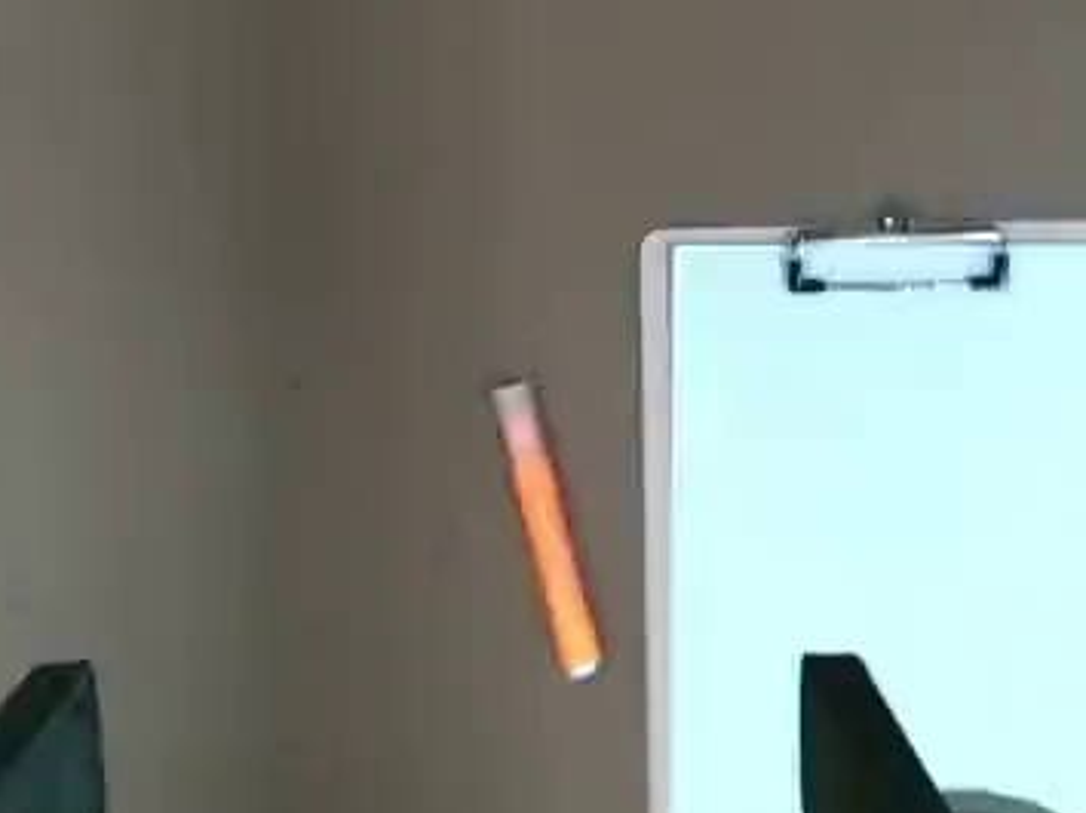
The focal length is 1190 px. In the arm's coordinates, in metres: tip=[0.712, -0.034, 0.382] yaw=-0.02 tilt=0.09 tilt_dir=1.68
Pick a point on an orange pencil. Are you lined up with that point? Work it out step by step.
Orange pencil: at (532, 470)
Where the gripper would land: (519, 349)
Gap right in the picture ≈ 0.005 m
Gap up in the picture ≈ -0.053 m
Picture right, in the arm's axes = (cos(yaw), sin(yaw)) = (cos(-0.02), sin(-0.02)) = (1.000, -0.020)
Picture up, in the arm's axes = (-sin(yaw), cos(yaw)) = (0.020, 1.000)
Move = gap right × picture right + gap up × picture up = 0.005 × (1.000, -0.020) + (-0.053) × (0.020, 1.000) = (0.004, -0.053) m
New position = tip + move = (0.712, -0.034) + (0.004, -0.053) = (0.716, -0.087) m
Length of the move = √(0.004² + (-0.053)²) = 0.053 m
Lined up (within 0.02 m)? 0.053 ≥ 0.02, so no
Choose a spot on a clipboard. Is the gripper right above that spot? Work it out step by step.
Clipboard: at (900, 409)
Where the gripper would land: (519, 349)
Gap right in the picture ≈ 0.168 m
Gap up in the picture ≈ -0.028 m
Picture right, in the arm's axes = (cos(yaw), sin(yaw)) = (cos(-0.02), sin(-0.02)) = (1.000, -0.020)
Picture up, in the arm's axes = (-sin(yaw), cos(yaw)) = (0.020, 1.000)
Move = gap right × picture right + gap up × picture up = 0.168 × (1.000, -0.020) + (-0.028) × (0.020, 1.000) = (0.167, -0.031) m
New position = tip + move = (0.712, -0.034) + (0.167, -0.031) = (0.879, -0.065) m
Length of the move = √(0.167² + (-0.031)²) = 0.170 m
Lined up (within 0.02 m)? 0.170 ≥ 0.02, so no
